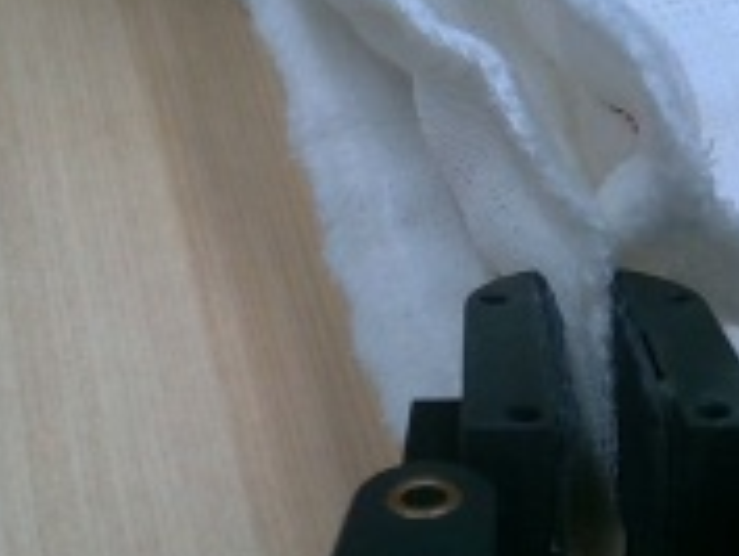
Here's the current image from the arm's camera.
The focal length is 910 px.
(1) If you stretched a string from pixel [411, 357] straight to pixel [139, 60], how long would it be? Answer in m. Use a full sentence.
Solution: The segment joining pixel [411, 357] and pixel [139, 60] has a length of 0.093 meters.
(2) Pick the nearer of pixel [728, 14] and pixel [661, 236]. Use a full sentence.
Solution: Checking pixel [728, 14] against pixel [661, 236], the one with less depth is pixel [661, 236].
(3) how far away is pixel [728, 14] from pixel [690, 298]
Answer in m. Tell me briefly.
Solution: Straight-line distance, pixel [690, 298] to pixel [728, 14]: 0.069 meters.
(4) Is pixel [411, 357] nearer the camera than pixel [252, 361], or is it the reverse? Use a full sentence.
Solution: Pixel [411, 357] and pixel [252, 361] differ in depth, and the closer of them is pixel [411, 357].
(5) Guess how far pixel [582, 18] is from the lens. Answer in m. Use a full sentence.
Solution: Pixel [582, 18] lies at roughly 0.096 meters from the camera.
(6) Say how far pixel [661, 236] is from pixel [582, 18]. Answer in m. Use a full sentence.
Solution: The distance separating pixel [661, 236] and pixel [582, 18] is roughly 0.025 meters.
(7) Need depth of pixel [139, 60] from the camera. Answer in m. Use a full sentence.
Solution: The photo places pixel [139, 60] at a depth of 0.172 meters.
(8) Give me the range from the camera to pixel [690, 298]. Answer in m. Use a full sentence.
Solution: In this image, the depth of pixel [690, 298] is roughly 0.091 meters.
